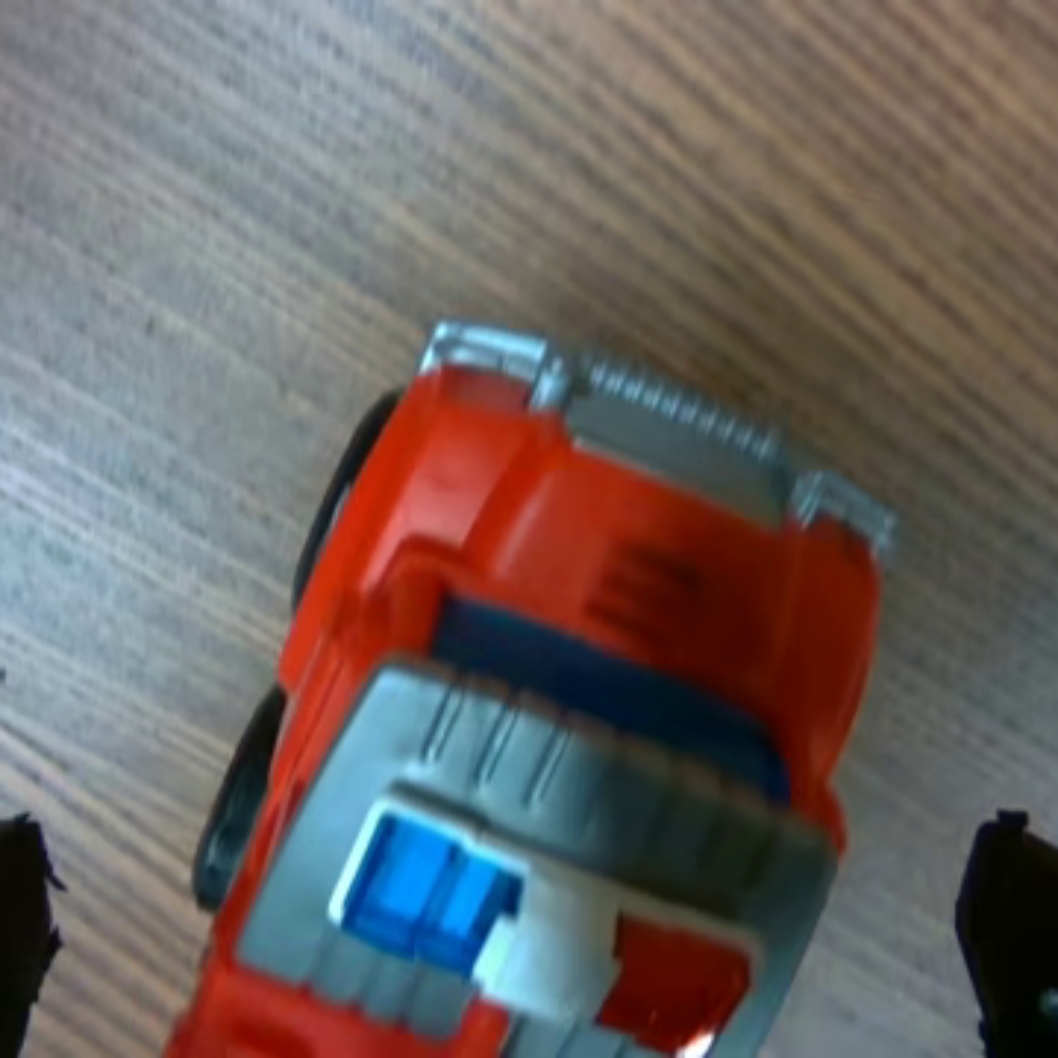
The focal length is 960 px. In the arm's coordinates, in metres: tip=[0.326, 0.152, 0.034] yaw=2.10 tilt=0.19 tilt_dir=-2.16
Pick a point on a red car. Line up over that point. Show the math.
Red car: pixel (524, 839)
Spot straight below the gripper: (501, 868)
Error right in the image: about 0.004 m
Error up in the image: about 0.019 m
Image right, in the arm's axes = (cos(yaw), sin(yaw)) = (cos(2.10), sin(2.10)) = (-0.505, 0.863)
Image up, in the arm's axes = (-sin(yaw), cos(yaw)) = (-0.863, -0.505)
Move = error right * image right + error up * image up = 0.004 * (-0.505, 0.863) + 0.019 * (-0.863, -0.505) = (-0.018, -0.006) m
Goal = tip + move = (0.326, 0.152) + (-0.018, -0.006) = (0.308, 0.146) m
Length of the move = sqrt((-0.018)^2 + (-0.006)^2) = 0.019 m
Lined up to begin with (within 0.02 m)? 0.019 < 0.02, so yes
